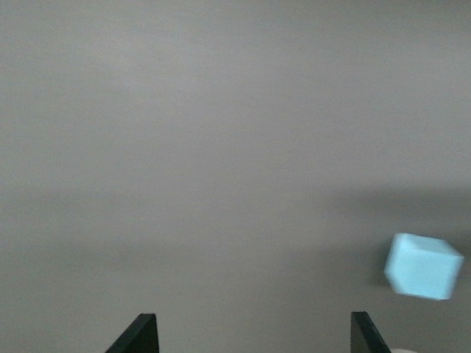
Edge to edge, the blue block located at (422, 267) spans 9 cm.
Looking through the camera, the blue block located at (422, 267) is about 40 cm away.
